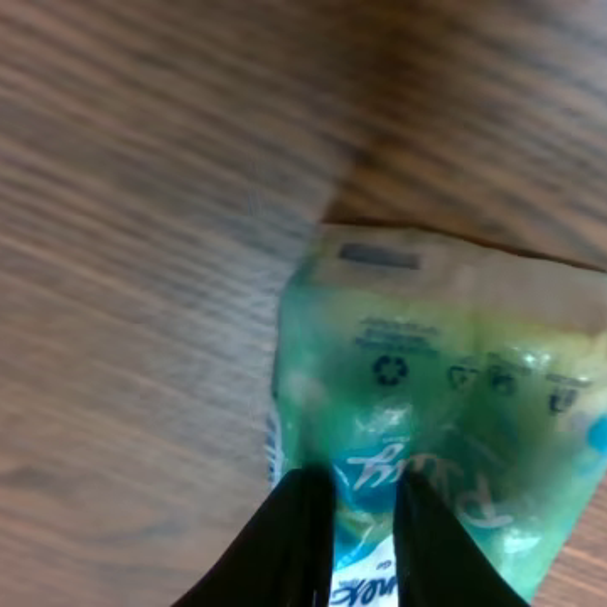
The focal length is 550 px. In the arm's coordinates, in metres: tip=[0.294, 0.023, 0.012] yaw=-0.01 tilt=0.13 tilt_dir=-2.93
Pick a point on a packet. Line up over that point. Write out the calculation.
Packet: pixel (466, 397)
Where the gripper would land: (351, 498)
Offset right in the image ~ 0.018 m
Offset up in the image ~ 0.020 m
Image right, in the arm's axes = (cos(yaw), sin(yaw)) = (cos(-0.01), sin(-0.01)) = (1.000, -0.010)
Image up, in the arm's axes = (-sin(yaw), cos(yaw)) = (0.010, 1.000)
Move = offset right * image right + offset up * image up = 0.018 * (1.000, -0.010) + 0.020 * (0.010, 1.000) = (0.018, 0.020) m
Target = tip + move = (0.294, 0.023) + (0.018, 0.020) = (0.312, 0.043) m
Length of the move = sqrt(0.018**2 + 0.020**2) = 0.027 m
Already lined up (within 0.02 m)? 0.027 >= 0.02, so no
